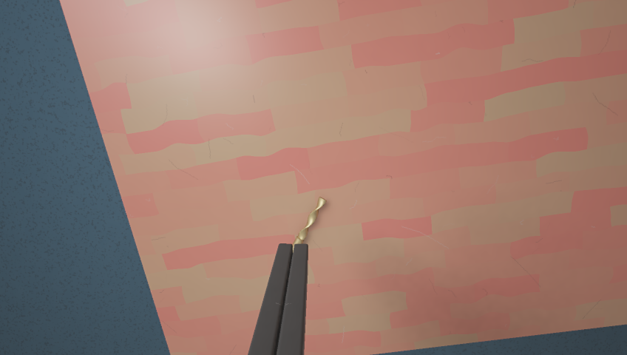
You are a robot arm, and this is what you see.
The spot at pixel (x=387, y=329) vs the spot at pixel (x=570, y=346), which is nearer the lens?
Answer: The spot at pixel (x=387, y=329).
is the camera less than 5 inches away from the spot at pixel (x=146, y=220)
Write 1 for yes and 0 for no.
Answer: 0
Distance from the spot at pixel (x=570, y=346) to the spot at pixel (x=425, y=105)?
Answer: Approximately 57.1 inches.
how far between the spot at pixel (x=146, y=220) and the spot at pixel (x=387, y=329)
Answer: Approximately 10.5 inches.
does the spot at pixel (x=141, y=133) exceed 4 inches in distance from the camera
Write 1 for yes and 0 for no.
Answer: 1
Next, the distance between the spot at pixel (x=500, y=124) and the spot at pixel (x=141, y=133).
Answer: Approximately 12.6 inches.
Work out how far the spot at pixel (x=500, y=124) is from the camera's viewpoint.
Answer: Approximately 8.7 inches.
